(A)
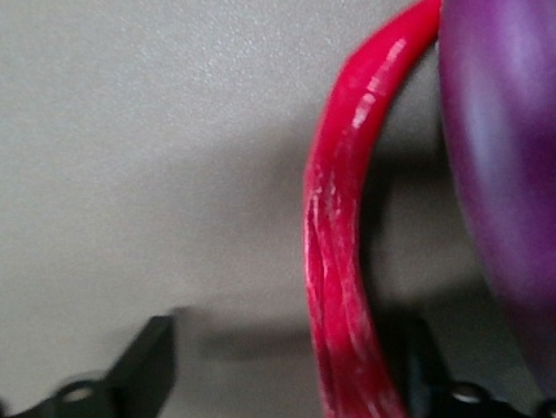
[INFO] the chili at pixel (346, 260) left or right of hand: Right.
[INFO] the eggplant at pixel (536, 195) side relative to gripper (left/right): Right.
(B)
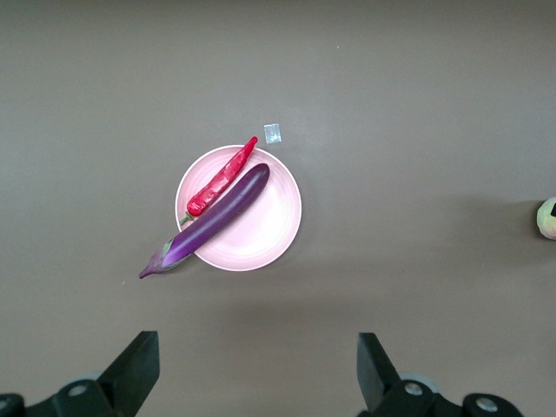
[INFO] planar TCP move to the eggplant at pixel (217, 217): Left 83 mm / up 25 mm.
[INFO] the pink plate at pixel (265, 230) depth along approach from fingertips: 381 mm.
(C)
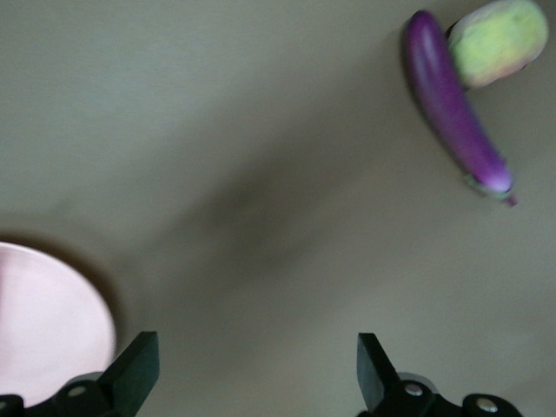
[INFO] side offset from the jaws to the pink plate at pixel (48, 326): Left 213 mm.
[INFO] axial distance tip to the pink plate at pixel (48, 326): 150 mm.
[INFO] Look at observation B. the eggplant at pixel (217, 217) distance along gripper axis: 335 mm.
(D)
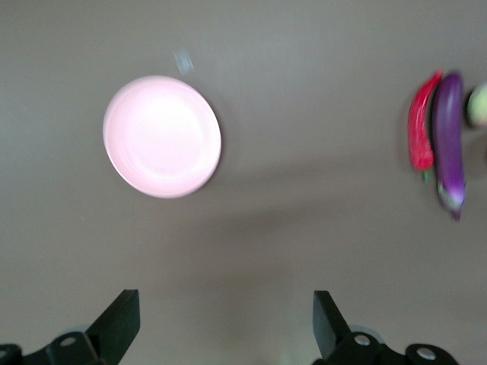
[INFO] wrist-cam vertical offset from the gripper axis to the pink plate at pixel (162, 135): Up 118 mm.
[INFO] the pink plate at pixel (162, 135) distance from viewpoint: 504 mm.
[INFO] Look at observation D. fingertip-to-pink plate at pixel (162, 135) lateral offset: Left 133 mm.
